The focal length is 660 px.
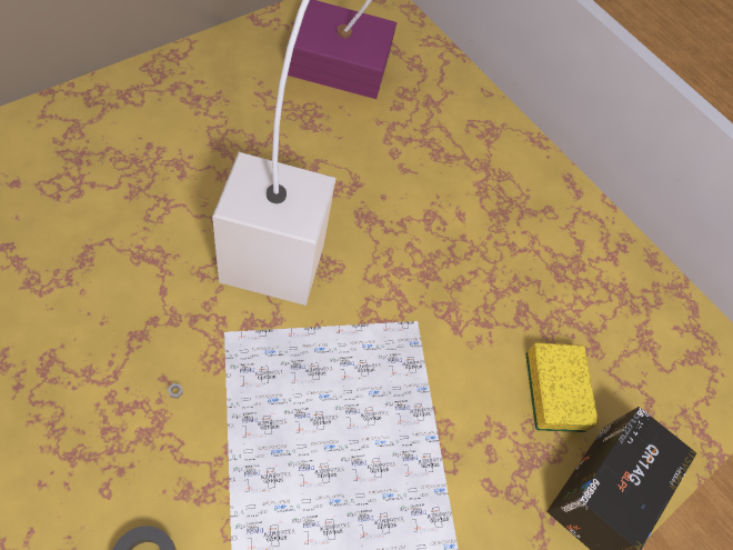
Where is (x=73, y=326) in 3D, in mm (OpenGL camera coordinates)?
(-299, -52, -672)

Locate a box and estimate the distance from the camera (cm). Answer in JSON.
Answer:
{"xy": [622, 485], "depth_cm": 60.2}

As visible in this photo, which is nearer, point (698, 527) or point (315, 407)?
point (315, 407)

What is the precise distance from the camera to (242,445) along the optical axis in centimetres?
64.1

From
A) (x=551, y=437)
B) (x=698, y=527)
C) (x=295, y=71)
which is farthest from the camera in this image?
(x=698, y=527)

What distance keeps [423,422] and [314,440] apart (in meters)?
0.113

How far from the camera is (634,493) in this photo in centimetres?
60.0

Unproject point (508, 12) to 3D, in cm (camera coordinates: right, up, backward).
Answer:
(20.3, 37.5, -95.1)

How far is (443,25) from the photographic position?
1.074 meters

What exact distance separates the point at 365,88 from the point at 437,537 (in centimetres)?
55.1

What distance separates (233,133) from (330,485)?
17.28 inches

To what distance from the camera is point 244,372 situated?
67.6cm

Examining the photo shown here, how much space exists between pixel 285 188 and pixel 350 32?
323mm

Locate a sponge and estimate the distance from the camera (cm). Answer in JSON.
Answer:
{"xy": [561, 388], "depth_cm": 68.8}

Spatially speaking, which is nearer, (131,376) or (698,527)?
(131,376)

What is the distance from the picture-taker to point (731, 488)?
5.348ft

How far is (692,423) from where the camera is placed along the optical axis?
72.5cm

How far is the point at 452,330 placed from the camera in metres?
0.735

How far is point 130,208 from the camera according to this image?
74.7cm
